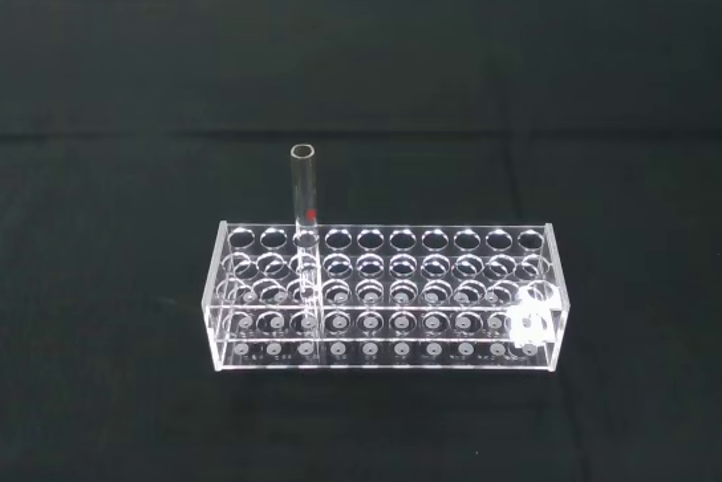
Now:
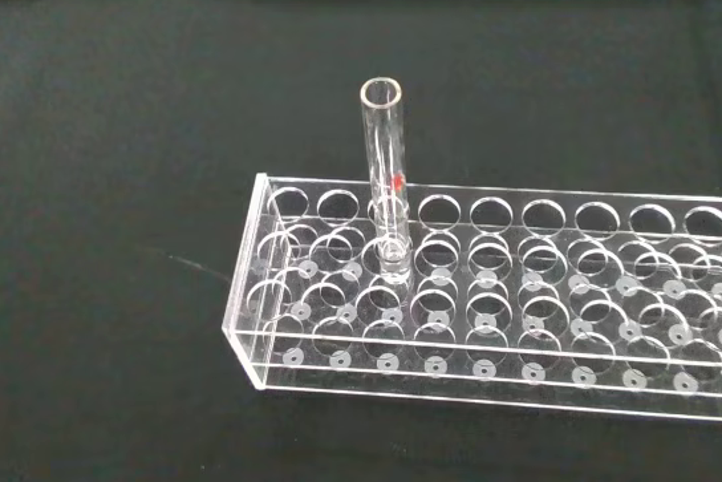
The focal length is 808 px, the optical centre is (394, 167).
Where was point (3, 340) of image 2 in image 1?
[29, 350]
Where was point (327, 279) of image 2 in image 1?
[265, 292]
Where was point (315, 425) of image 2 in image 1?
[257, 388]
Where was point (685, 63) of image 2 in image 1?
[498, 171]
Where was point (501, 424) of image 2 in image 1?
[381, 380]
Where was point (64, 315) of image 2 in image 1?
[74, 333]
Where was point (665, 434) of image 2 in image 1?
[486, 380]
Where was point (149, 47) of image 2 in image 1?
[128, 167]
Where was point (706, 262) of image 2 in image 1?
[507, 275]
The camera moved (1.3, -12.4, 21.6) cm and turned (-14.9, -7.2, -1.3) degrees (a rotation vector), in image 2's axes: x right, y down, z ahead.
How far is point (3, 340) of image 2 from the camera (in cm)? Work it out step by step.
Match in image 1: (29, 350)
Lens distortion: small
With the camera's turn undone = (29, 350) rotated by (14.9, 7.2, 1.3) degrees = (151, 127)
Parallax in y = 127 - 340 = -213 px
Pixels from centre = 127 - 167 = -40 px
Depth = (focal length · move down - pixels from centre · move ahead) / parallax = (808 · (-12.4) - (-40) · 21.6) / (-213) = (-10019.2 - (-864)) / (-213) = -9155.2 / (-213) = 43.0 cm
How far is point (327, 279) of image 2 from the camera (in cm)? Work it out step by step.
Match in image 1: (265, 292)
Lens distortion: small
With the camera's turn undone = (265, 292) rotated by (14.9, 7.2, 1.3) degrees = (368, 78)
Parallax in y = 78 - 279 = -201 px
Pixels from centre = 78 - 167 = -89 px
Depth = (focal length · move down - pixels from centre · move ahead) / parallax = (808 · (-12.4) - (-89) · 21.6) / (-201) = (-10019.2 - (-1922.4)) / (-201) = -8096.8 / (-201) = 40.3 cm
